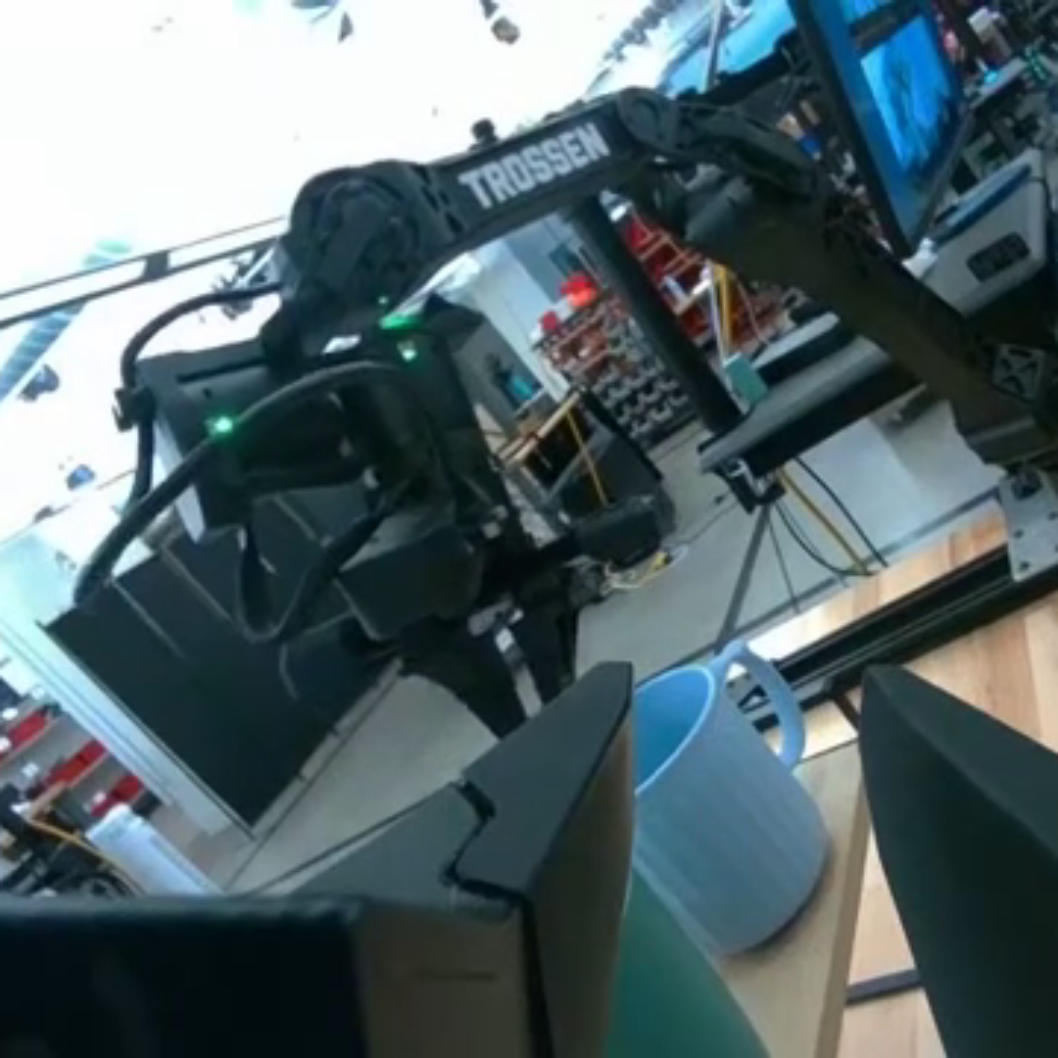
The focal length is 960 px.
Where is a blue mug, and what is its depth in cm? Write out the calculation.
Position in the image: (730, 827)
Endpoints: (692, 669), (750, 945)
Span in pixels = sqrt((750 - 692)**2 + (945 - 669)**2) = 282 px
Physical span ~ 11.0 cm
Depth = focal length * physical span / span in pixels = 960 * 11.0 / 282 = 37.4 cm
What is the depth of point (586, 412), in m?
5.229
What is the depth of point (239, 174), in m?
3.767
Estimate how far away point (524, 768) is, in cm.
7.8
